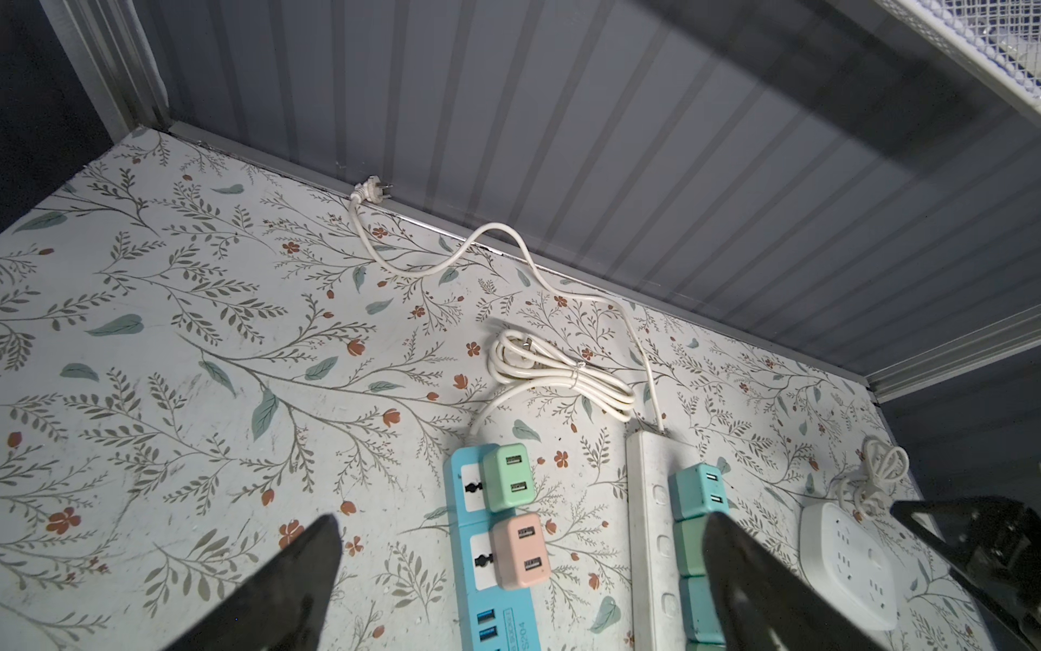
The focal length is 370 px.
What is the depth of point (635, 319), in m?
0.52
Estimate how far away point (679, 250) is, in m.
0.52
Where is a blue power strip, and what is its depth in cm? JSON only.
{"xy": [486, 600], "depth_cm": 26.6}
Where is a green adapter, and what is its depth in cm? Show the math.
Pixel: (507, 477)
Edge pixels: (481, 482), (532, 473)
Apparent size = sqrt((532 - 481)^2 + (482 - 473)^2) = 52 px
Physical size: about 4.1 cm
Distance from the camera = focal length * physical size / apparent size = 370 * 4.1 / 52 = 29.2 cm
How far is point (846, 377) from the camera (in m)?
0.66
